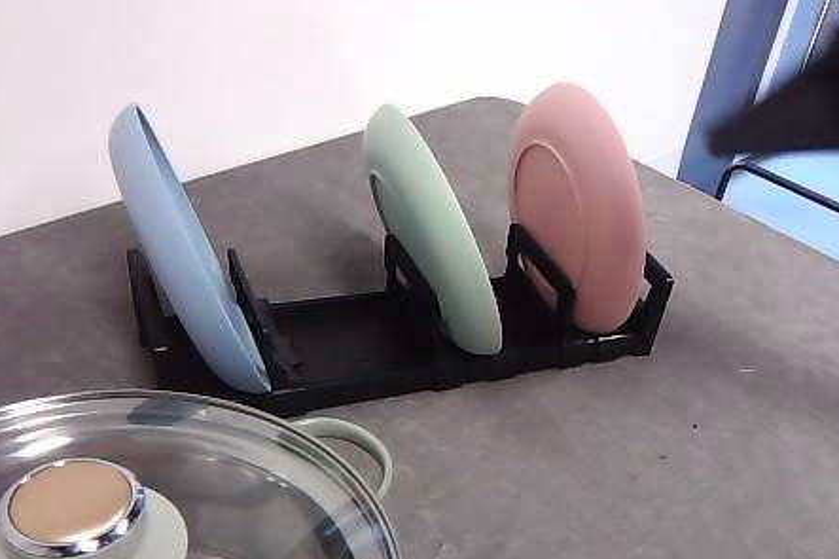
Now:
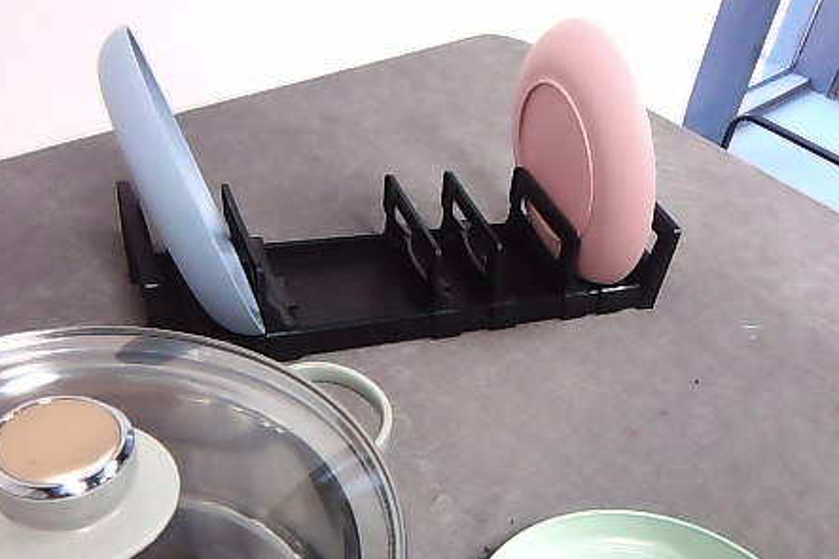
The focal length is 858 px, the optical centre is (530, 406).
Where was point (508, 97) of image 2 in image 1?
[504, 157]
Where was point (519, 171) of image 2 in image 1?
[515, 227]
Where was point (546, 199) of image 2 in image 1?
[542, 254]
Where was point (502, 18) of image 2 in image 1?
[497, 81]
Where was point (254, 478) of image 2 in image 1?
[261, 533]
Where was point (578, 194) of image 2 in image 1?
[571, 247]
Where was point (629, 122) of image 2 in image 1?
[618, 178]
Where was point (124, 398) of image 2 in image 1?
[134, 459]
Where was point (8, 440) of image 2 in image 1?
[24, 502]
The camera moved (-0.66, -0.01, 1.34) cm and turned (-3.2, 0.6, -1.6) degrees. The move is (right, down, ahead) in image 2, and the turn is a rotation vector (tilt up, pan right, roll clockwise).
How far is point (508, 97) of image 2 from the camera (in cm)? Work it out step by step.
Match in image 1: (504, 157)
Lens distortion: small
Corrected for the turn = (504, 157) rotated by (3.2, -0.6, 1.6) degrees = (502, 103)
Shift in x = 502 - 508 = -6 px, too small to triangulate
Estimated depth ~ 99.6 cm
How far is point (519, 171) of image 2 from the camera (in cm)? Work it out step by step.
Match in image 1: (515, 227)
Lens distortion: small
Corrected for the turn = (515, 227) rotated by (3.2, -0.6, 1.6) degrees = (511, 176)
Shift in x = 511 - 519 = -8 px, too small to triangulate
Estimated depth ~ 72.7 cm
